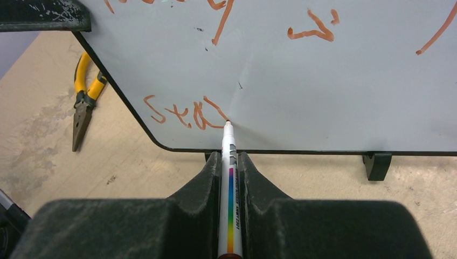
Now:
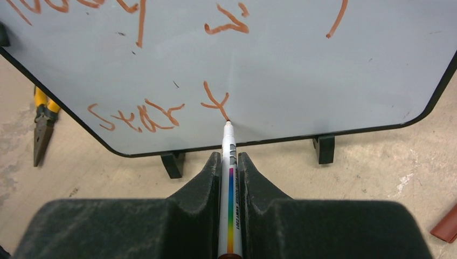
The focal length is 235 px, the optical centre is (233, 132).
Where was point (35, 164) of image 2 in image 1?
[74, 149]
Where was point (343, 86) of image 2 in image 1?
[415, 104]
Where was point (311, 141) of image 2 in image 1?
[360, 154]
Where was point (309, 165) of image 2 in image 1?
[356, 180]
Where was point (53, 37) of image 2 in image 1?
[130, 27]
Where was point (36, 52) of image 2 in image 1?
[109, 41]
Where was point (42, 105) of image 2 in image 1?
[82, 91]
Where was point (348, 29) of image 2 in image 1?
[442, 46]
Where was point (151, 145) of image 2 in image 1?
[196, 142]
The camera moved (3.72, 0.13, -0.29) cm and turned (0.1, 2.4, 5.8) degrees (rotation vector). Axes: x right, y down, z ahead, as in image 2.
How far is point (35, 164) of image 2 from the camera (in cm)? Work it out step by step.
Same point in image 1: (74, 149)
Lens distortion: small
With the camera's turn undone = (74, 149) rotated by (-0.1, -2.4, -5.8) degrees = (62, 167)
Disparity in x = 62 − 35 = 27 px
Pixels from centre = 62 − 233 = -171 px
Depth = (focal length × move right − pixels from centre × move ahead) ÷ disparity = (235 × 3.72 − (-171) × (-0.29)) ÷ 27 = (874.2 − 49.59) ÷ 27 = 824.61 ÷ 27 = 30.5 cm
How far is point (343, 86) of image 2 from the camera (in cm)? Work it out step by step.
Same point in image 1: (415, 104)
Lens distortion: small
With the camera's turn undone = (415, 104) rotated by (-0.1, -2.4, -5.8) degrees = (396, 88)
Disparity in x = 396 − 343 = 53 px
Pixels from centre = 396 − 233 = 163 px
Depth = (focal length × move right − pixels from centre × move ahead) ÷ disparity = (235 × 3.72 − 163 × (-0.29)) ÷ 53 = (874.2 − (-47.27)) ÷ 53 = 921.47 ÷ 53 = 17.4 cm
